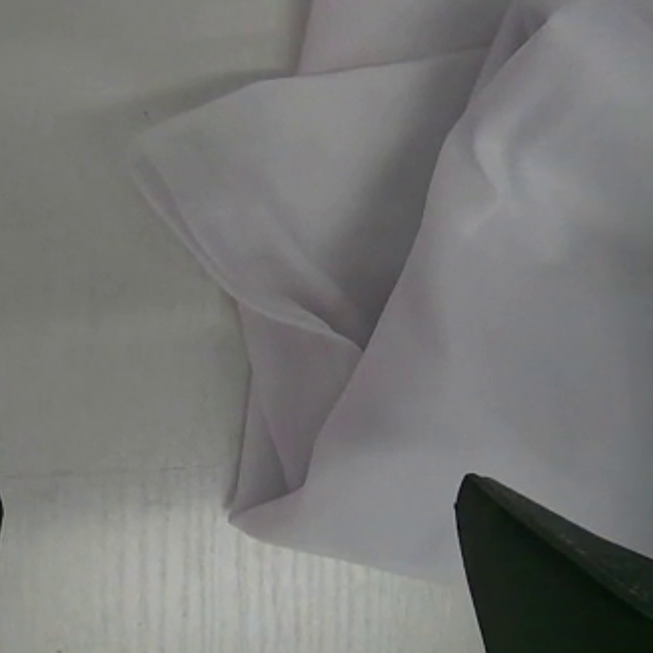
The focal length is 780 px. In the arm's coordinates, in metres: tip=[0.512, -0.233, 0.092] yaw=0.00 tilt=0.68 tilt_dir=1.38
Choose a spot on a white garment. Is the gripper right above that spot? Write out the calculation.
White garment: at (582, 232)
Spot straight below the gripper: (180, 405)
Offset right in the image ≈ 0.108 m
Offset up in the image ≈ 0.048 m
Image right, in the arm's axes = (cos(yaw), sin(yaw)) = (cos(0.00), sin(0.00)) = (1.000, 0.000)
Image up, in the arm's axes = (-sin(yaw), cos(yaw)) = (0.000, 1.000)
Move = offset right × image right + offset up × image up = 0.108 × (1.000, 0.000) + 0.048 × (0.000, 1.000) = (0.108, 0.048) m
Goal = tip + move = (0.512, -0.233) + (0.108, 0.048) = (0.620, -0.185) m
Distance to move = √(0.108² + 0.048²) = 0.118 m
Lined up (within 0.02 m)? 0.118 ≥ 0.02, so no
